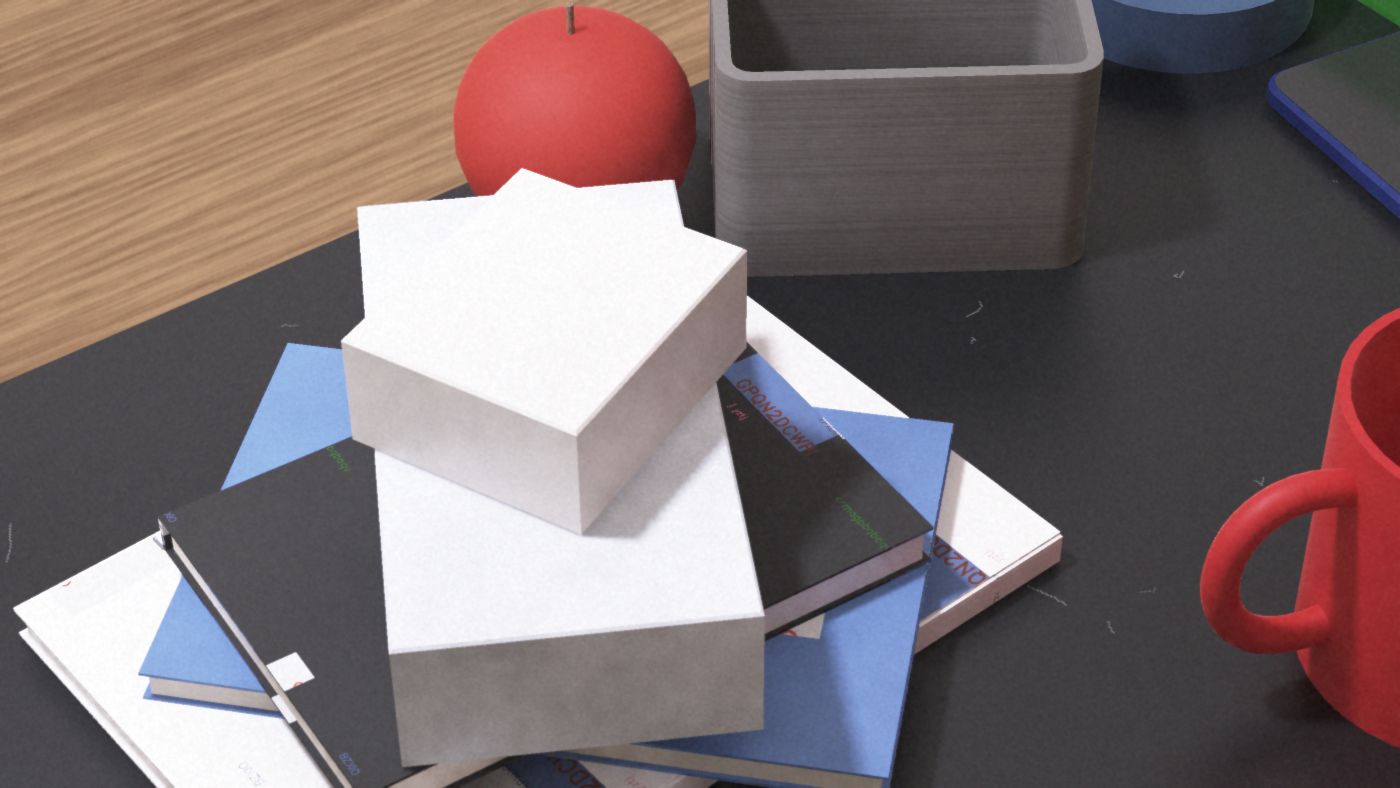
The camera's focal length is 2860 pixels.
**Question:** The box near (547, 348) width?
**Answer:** 7.9 centimeters.

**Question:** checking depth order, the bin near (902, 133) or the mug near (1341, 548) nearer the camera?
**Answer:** The mug.

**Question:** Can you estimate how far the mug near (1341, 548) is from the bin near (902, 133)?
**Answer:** 20.2 centimeters.

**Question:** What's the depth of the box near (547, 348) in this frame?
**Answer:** 69.5 centimeters.

